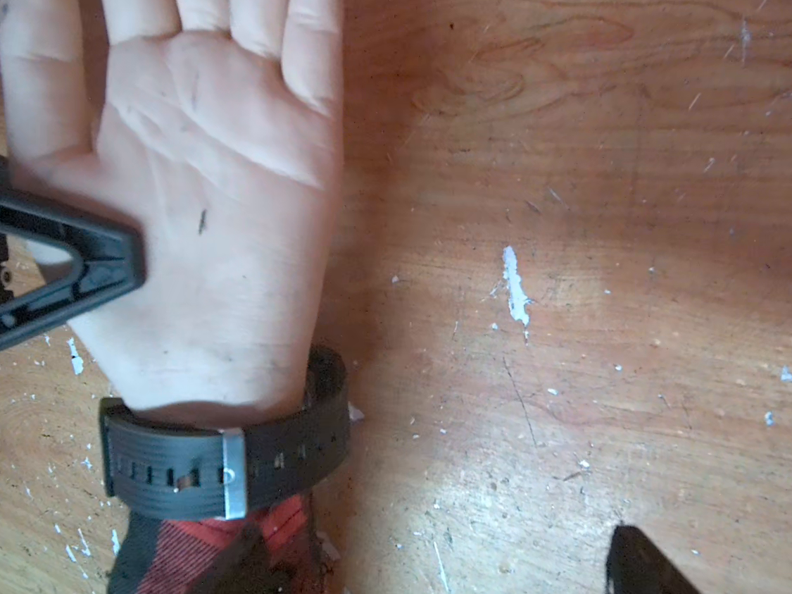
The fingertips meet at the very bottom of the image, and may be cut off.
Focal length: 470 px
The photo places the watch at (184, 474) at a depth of 13.7 centimetres.
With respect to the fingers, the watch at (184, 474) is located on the left.
